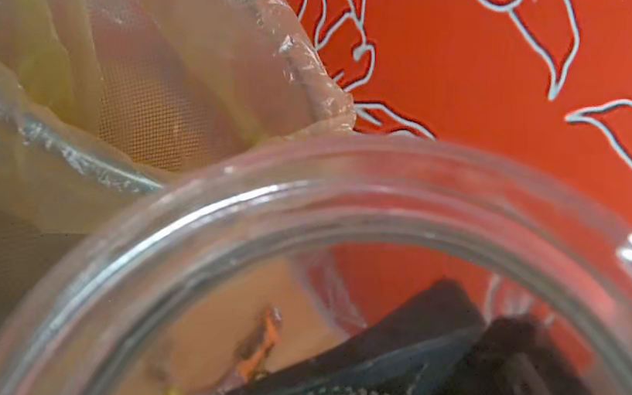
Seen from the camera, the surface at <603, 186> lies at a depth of 58 cm.
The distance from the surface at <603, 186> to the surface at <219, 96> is 44 cm.
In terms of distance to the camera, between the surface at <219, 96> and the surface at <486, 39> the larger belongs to the surface at <486, 39>.
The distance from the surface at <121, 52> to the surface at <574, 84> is 48 cm.
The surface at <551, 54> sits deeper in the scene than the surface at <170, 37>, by 16 cm.
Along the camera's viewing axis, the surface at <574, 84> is 59 cm out.
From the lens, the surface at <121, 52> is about 44 cm away.
